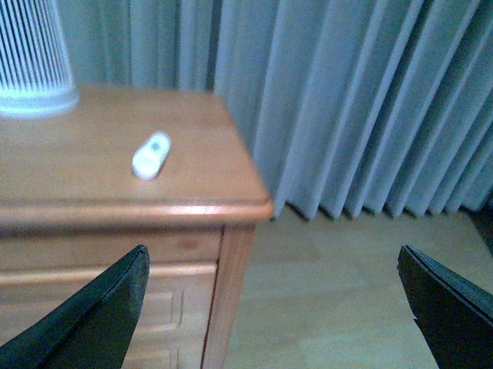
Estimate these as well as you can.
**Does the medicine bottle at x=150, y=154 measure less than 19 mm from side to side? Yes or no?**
No.

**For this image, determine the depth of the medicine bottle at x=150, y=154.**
Approximately 332 mm.

